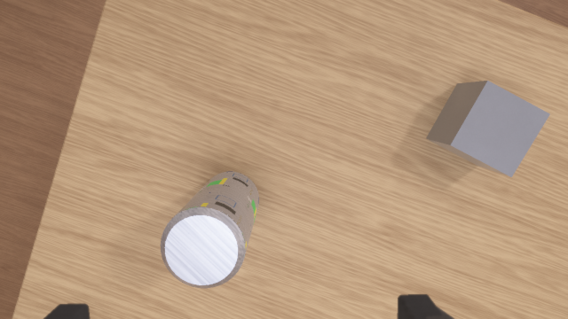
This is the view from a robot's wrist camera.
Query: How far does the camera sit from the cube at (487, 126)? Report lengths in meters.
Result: 0.310 meters
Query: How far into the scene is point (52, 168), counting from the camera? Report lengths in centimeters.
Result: 114.2 centimeters
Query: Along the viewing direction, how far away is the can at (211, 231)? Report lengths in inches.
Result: 9.6 inches
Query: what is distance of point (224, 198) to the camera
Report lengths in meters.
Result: 0.273 meters
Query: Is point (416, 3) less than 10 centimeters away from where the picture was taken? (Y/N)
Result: N
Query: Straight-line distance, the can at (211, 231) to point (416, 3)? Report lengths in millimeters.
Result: 265 millimeters
